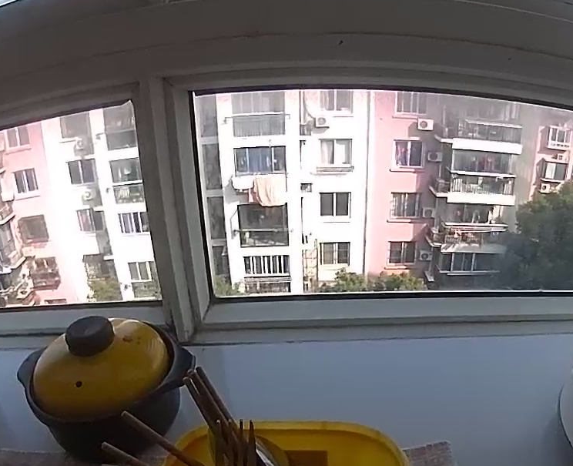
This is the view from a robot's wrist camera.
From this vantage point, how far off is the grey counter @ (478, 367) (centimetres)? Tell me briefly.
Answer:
The depth is 52.4 centimetres.
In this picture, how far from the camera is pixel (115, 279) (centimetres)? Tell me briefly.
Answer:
64.2 centimetres or so.
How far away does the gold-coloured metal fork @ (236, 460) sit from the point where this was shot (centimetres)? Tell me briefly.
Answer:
Looks like 25.3 centimetres.
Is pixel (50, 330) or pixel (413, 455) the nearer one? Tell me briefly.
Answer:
Pixel (413, 455), by the look of it.
